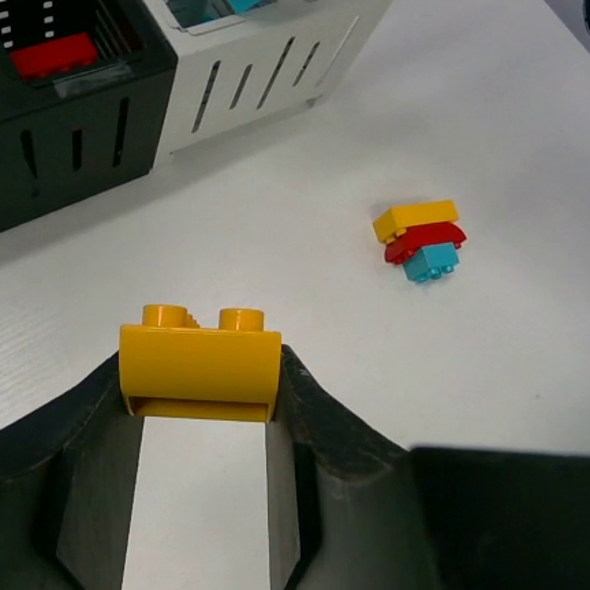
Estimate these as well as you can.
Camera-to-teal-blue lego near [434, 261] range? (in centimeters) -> Maybe 43.5 centimeters.
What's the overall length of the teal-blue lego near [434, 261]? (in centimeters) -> I make the teal-blue lego near [434, 261] about 4.2 centimeters.
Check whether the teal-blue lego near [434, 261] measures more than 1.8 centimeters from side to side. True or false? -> true
